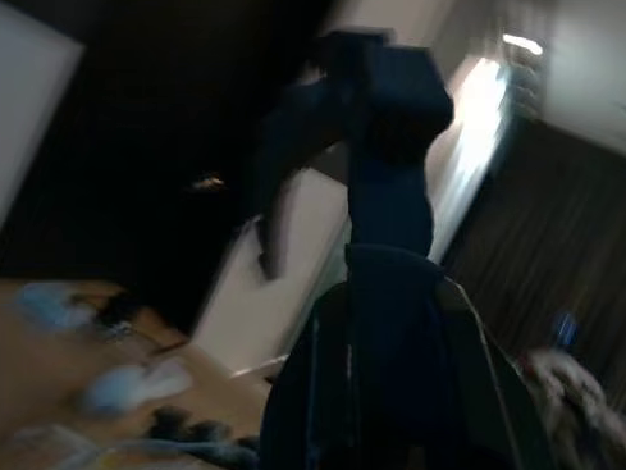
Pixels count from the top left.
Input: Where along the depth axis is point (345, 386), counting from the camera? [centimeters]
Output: ~7.1 centimeters.
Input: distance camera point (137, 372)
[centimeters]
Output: ~65.5 centimeters.
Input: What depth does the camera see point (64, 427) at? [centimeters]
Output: ~51.1 centimeters.
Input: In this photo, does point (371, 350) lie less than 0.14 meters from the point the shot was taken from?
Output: Yep.
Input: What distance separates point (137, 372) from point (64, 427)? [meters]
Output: ~0.146 meters.
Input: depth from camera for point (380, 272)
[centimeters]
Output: ~8.9 centimeters.
